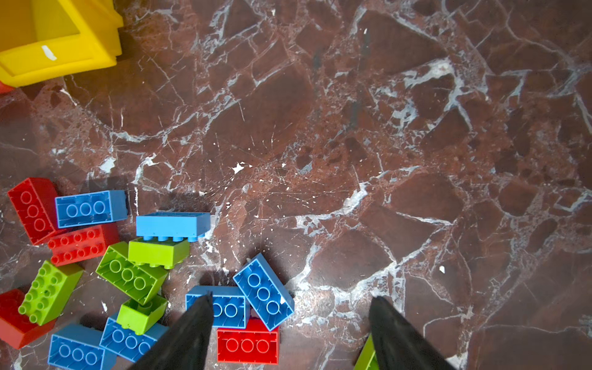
So is the spot at pixel (150, 76) further from the camera than 5 in, would you say?
Yes.

depth of the spot at pixel (317, 263)
(in inches)
9.1 in.

need distance the blue lego at (264, 291) to the spot at pixel (150, 76)
(in inches)
10.3 in.

